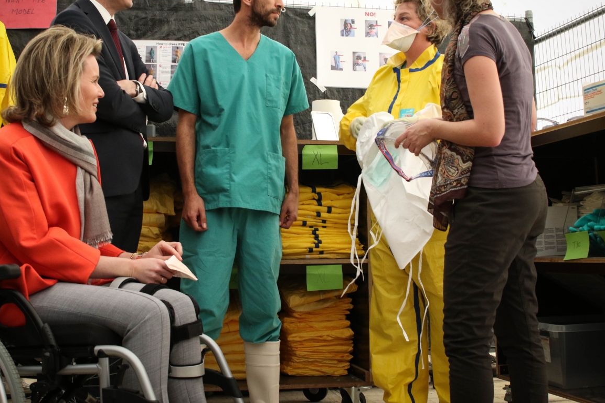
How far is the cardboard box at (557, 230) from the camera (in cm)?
231.6
